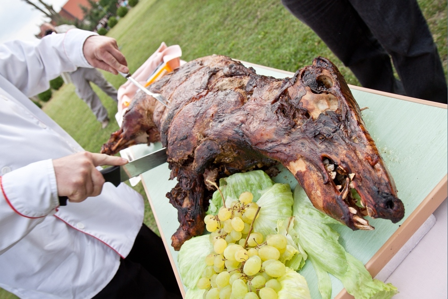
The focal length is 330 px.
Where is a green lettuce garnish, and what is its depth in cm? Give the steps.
Pixel: (332, 253)
Endpoints: (294, 191), (369, 297)
Apparent size = √((369 - 294)² + (297 - 191)²) = 130 px
Actual size ≈ 19.7 cm
Distance from the camera = focal length · actual size / apparent size = 330 · 19.7 / 130 = 50.0 cm
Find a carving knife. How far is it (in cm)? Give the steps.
Pixel: (130, 169)
Endpoints: (59, 200), (165, 153)
Apparent size = √((165 - 59)² + (200 - 153)²) = 116 px
Actual size ≈ 25.1 cm
Distance from the camera = focal length · actual size / apparent size = 330 · 25.1 / 116 = 71.4 cm
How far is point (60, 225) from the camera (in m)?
0.687
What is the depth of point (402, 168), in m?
0.515
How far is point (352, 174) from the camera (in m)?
0.440
